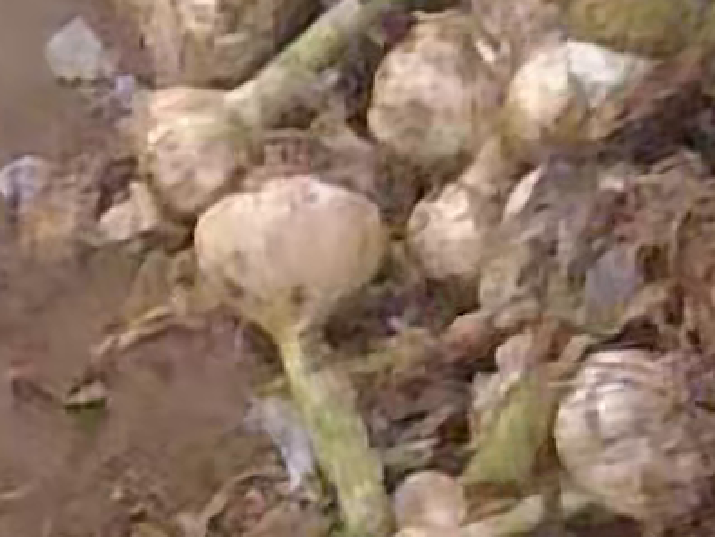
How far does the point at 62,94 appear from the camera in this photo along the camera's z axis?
0.486m

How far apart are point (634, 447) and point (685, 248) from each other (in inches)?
1.93

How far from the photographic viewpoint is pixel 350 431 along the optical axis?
41.3 cm

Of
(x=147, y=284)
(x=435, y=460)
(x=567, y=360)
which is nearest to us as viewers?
(x=567, y=360)

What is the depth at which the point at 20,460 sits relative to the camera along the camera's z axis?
43.8 cm

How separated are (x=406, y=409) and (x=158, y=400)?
0.078 m

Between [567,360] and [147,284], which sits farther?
[147,284]

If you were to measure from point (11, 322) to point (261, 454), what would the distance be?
0.092 metres

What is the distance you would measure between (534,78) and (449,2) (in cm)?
6.8

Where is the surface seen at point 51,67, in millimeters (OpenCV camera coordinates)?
(-103, -68, 489)

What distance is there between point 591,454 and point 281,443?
0.415 ft

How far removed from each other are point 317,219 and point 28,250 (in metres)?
0.114

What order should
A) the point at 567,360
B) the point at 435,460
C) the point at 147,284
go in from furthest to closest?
1. the point at 147,284
2. the point at 435,460
3. the point at 567,360

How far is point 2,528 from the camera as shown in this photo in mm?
429

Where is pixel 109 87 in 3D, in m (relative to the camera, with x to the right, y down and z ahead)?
(-0.083, -0.061, 0.483)

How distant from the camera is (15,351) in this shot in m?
0.451

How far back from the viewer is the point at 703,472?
322mm

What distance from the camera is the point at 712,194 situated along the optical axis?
33.0 centimetres

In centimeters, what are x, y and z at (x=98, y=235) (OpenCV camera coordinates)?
(-8.3, -1.0, 46.3)

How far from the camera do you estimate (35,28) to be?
1.627ft

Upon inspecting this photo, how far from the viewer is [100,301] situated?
45.4cm

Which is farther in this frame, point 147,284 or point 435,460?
point 147,284
